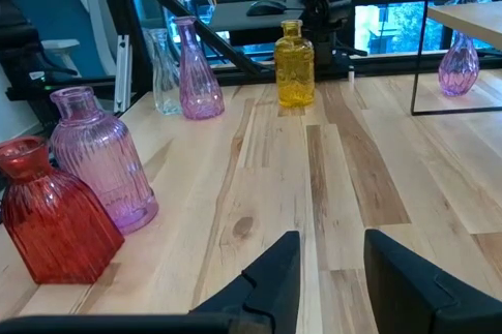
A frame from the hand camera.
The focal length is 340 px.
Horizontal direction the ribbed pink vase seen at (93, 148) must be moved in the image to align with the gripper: right.
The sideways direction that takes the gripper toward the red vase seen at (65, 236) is left.
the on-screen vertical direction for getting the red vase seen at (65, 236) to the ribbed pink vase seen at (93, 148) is up
